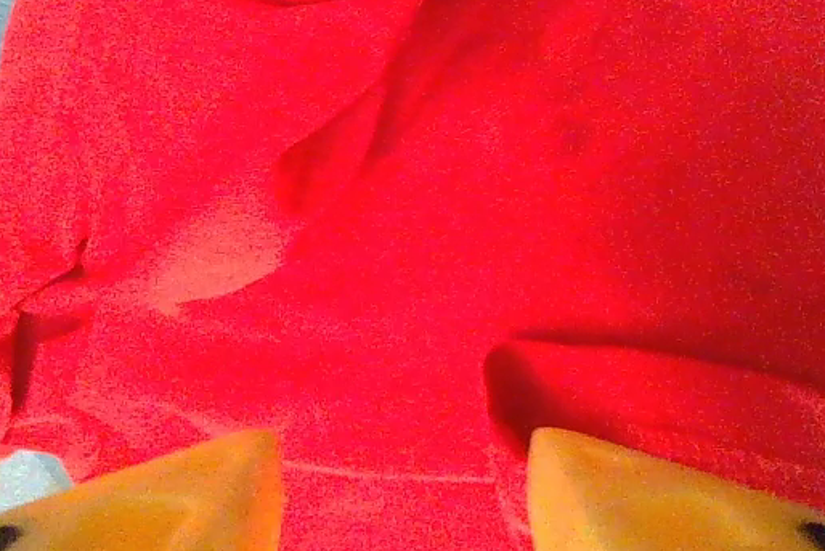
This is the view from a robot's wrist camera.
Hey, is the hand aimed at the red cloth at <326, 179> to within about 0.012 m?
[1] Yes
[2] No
2
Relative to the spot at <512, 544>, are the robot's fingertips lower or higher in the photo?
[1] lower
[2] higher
2
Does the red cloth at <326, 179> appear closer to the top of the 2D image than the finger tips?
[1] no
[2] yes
2
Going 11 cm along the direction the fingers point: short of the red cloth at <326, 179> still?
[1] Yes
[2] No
2
